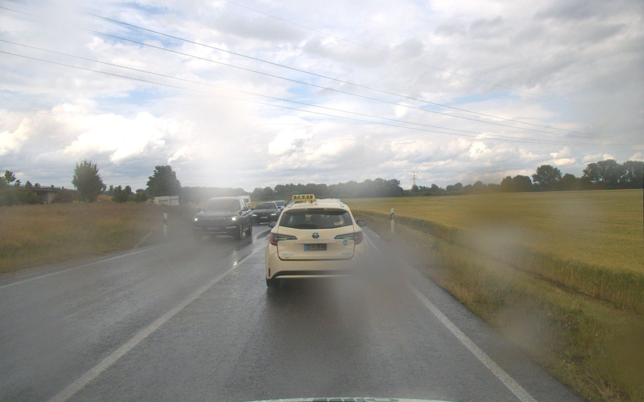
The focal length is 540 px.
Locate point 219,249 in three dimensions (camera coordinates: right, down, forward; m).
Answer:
(-3.42, 1.57, 17.09)

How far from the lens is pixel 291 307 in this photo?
815 centimetres

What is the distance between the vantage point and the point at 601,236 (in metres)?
22.8

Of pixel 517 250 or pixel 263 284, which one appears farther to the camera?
pixel 517 250

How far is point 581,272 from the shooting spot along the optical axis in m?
12.8

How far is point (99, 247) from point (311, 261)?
1311cm

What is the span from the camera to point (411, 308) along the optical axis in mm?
7497

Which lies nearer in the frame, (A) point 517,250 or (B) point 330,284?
(B) point 330,284

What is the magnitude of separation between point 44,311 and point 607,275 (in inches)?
429

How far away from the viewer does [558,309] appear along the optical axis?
714 centimetres

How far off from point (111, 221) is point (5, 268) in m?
17.3

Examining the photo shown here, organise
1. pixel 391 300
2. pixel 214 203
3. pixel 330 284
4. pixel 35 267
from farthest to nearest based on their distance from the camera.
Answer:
pixel 214 203
pixel 35 267
pixel 330 284
pixel 391 300

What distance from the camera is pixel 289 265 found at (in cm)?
835

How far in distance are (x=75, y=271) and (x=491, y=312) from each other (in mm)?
8737

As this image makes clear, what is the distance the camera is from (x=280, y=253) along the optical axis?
27.5 ft

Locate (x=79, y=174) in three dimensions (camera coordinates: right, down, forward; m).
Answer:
(-29.47, -2.61, 64.44)

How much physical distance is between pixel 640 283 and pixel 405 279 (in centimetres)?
463

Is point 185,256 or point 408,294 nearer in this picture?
point 408,294

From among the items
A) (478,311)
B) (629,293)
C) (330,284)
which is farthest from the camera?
(629,293)

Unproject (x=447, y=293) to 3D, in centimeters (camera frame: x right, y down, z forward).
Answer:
(193, 146, 867)

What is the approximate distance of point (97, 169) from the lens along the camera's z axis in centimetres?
6567

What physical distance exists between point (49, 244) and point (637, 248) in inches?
767

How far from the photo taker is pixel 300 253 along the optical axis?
27.5 feet
